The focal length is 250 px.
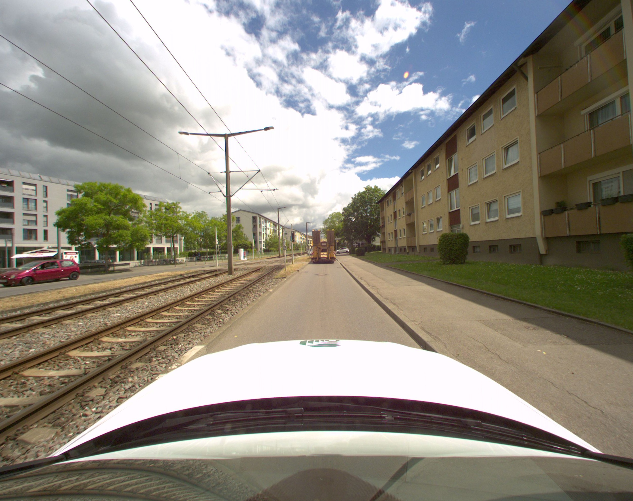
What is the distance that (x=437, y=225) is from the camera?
74.2ft

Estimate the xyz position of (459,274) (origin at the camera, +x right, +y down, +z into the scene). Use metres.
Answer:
(5.98, 0.99, 10.29)

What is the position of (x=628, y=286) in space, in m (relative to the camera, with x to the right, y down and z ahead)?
(7.21, 0.82, 5.71)

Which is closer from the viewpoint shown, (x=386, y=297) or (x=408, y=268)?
(x=386, y=297)

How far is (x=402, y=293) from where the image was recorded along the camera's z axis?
747 centimetres

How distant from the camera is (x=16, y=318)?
21.9 ft

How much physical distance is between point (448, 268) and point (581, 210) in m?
5.24

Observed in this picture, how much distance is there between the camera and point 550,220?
1077cm

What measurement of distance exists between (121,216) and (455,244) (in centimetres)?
2518

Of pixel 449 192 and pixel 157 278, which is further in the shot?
pixel 449 192

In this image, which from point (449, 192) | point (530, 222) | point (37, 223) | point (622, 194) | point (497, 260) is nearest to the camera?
point (622, 194)

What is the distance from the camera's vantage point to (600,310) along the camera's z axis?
15.2 feet

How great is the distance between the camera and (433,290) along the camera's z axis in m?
7.65

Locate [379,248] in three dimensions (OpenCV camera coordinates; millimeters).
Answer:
(14284, -534, 55833)

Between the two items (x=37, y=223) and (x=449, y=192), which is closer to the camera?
(x=449, y=192)

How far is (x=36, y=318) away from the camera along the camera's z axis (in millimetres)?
6937

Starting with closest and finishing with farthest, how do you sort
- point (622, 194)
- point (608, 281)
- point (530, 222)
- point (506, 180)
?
point (608, 281) < point (622, 194) < point (530, 222) < point (506, 180)

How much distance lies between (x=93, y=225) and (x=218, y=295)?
16614 millimetres

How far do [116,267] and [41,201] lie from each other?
40319 mm

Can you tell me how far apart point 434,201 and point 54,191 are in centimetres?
6795

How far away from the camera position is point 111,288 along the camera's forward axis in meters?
11.4

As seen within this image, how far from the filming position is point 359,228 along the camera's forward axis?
47.9 m

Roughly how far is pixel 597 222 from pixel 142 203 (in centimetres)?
3127
